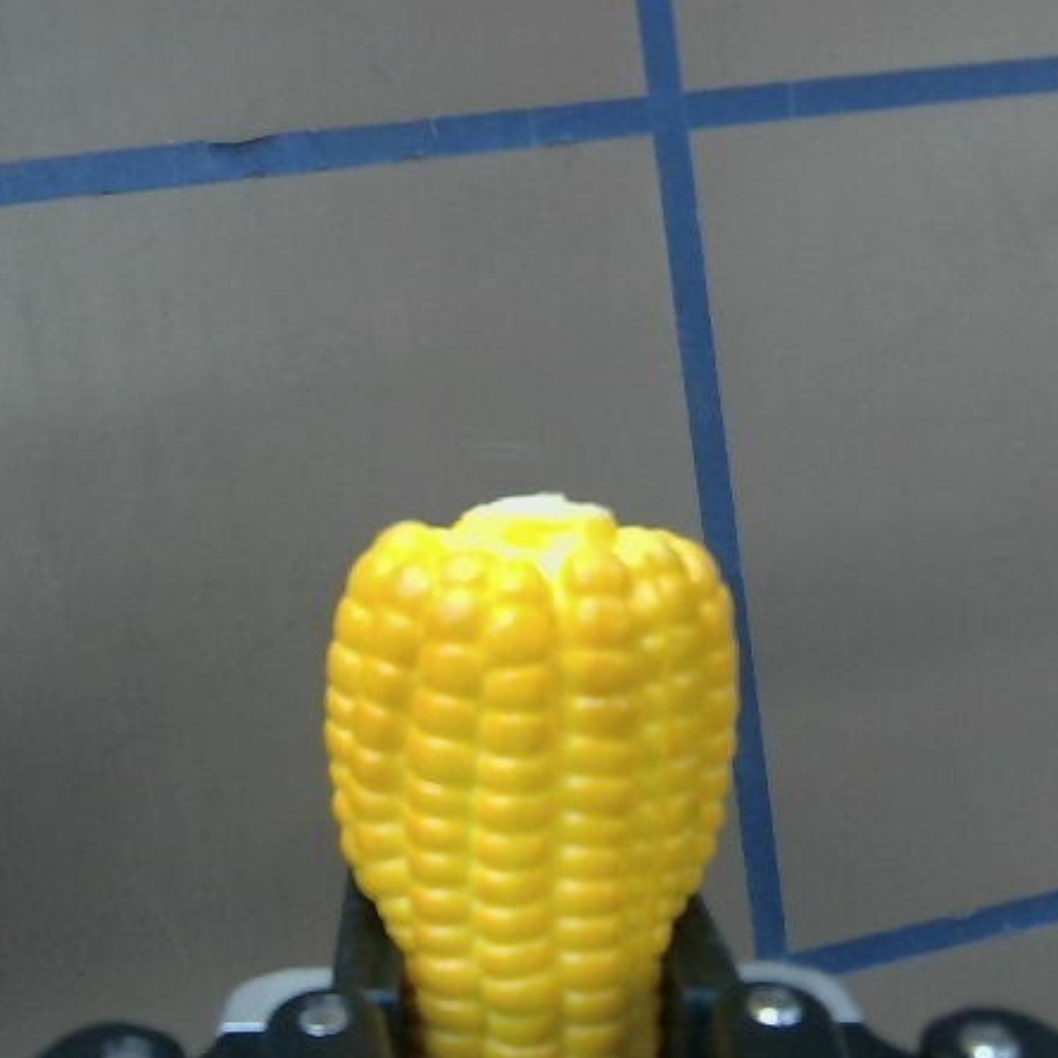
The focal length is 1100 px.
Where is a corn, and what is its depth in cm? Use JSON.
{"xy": [533, 657], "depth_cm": 11.4}
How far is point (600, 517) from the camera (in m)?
0.13
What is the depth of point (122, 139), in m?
0.27
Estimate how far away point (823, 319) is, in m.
0.30
